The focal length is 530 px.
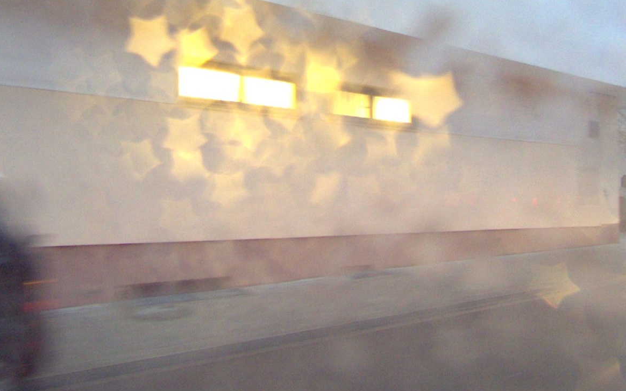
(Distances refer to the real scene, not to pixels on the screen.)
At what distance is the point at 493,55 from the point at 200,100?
245 inches

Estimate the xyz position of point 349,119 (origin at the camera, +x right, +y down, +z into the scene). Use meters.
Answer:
(0.61, -1.26, 9.14)

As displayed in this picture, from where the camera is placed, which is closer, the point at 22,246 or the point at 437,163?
the point at 22,246

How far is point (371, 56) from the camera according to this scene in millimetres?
9484

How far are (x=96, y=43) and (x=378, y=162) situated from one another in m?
5.16

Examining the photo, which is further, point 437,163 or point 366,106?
point 437,163

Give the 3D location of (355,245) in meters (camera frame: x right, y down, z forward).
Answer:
(0.72, 0.83, 9.30)

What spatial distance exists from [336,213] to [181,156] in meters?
2.93

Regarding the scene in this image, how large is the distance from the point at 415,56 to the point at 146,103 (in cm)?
549

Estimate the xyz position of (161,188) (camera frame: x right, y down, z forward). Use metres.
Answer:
(-2.09, -0.09, 7.10)

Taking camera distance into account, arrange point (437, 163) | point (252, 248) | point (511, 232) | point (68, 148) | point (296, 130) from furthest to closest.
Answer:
point (511, 232)
point (437, 163)
point (296, 130)
point (252, 248)
point (68, 148)

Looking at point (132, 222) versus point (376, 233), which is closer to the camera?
point (132, 222)

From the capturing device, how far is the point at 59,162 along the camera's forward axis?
20.6ft

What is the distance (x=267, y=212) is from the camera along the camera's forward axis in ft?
26.8

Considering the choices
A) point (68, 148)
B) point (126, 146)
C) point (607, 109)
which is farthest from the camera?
point (607, 109)

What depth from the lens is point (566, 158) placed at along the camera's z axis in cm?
1334

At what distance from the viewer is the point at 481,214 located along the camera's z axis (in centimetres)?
1137

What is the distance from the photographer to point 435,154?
10.5m

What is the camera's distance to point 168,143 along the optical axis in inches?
281

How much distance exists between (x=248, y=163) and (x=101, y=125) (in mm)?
2253

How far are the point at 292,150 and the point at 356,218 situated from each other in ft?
5.72

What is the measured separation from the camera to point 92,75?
650 cm

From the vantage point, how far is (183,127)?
23.8 ft
